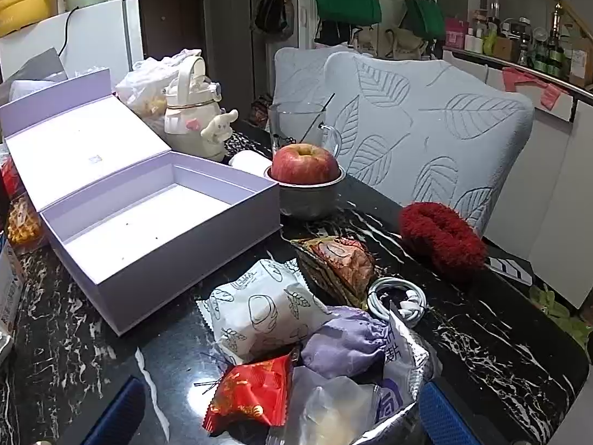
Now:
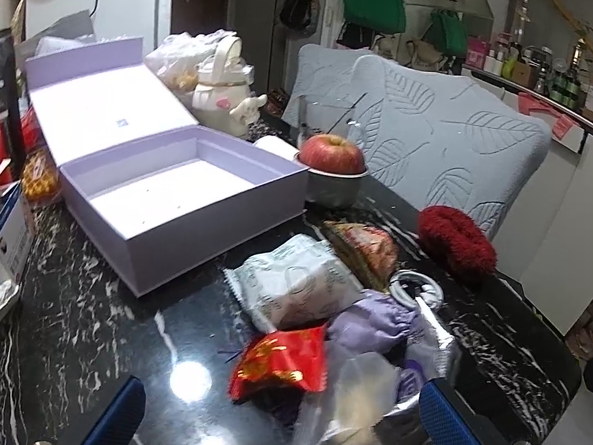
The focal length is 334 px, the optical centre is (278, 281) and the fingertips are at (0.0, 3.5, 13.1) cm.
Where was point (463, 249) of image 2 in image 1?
[447, 247]
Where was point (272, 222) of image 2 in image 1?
[248, 243]
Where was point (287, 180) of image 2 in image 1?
[258, 198]
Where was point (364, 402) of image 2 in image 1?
[335, 429]
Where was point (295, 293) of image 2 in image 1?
[257, 323]
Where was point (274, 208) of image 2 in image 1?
[248, 228]
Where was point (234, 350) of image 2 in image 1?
[210, 381]
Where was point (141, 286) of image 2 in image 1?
[120, 325]
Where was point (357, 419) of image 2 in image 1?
out of view
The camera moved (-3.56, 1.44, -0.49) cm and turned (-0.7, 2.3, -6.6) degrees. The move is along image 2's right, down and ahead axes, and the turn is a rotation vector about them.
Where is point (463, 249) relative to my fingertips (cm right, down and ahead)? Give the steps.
Match in image 1: (447, 247)
Lens distortion: too large to triangulate
Depth by eye ≈ 30.0 cm
Right of the camera ≈ 18.8 cm
Down from the camera ≈ -3.2 cm
Offset = (right, down, depth) − fingertips = (18.8, -3.2, 30.0) − (0.0, 3.5, 13.1) = (18.8, -6.7, 16.9) cm
Would closing now pinch that exact spot? no
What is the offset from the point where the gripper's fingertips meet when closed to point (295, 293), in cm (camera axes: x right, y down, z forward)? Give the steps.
Match in image 1: (257, 323)
Lens distortion: small
Corrected for the turn = (257, 323) rotated by (0.7, -2.3, 6.6) degrees = (239, 316)
Parallax in x = 239 − 295 = -56 px
Pixels from centre = 239 − 278 = -39 px
Depth = (focal length × move right − pixels from centre × move ahead) ÷ parallax = (334 × (-3.56) − (-39) × (-0.49)) ÷ (-56) = (-1189.04 − 19.11) ÷ (-56) = -1208.15 ÷ (-56) = 21.6 cm
Right of the camera = (x − centre x) × depth ÷ focal length = (295 − 278) × 21.6 ÷ 334 = 1.1 cm
Down from the camera = (y − centre y) × depth ÷ focal length = (293 − 281) × 21.6 ÷ 334 = 0.8 cm
Offset = (right, down, depth) − fingertips = (1.1, 0.8, 21.6) − (0.0, 3.5, 13.1) = (1.1, -2.7, 8.5) cm
Would closing now pinch that exact spot? no
